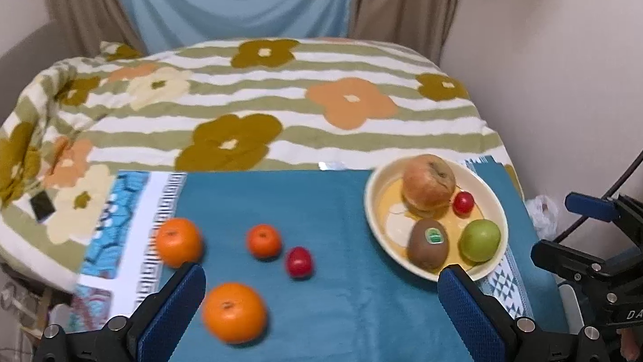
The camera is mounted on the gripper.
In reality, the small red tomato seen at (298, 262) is 29 millimeters wide.
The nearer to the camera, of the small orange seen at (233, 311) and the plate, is the small orange.
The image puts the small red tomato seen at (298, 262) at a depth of 279 millimeters.
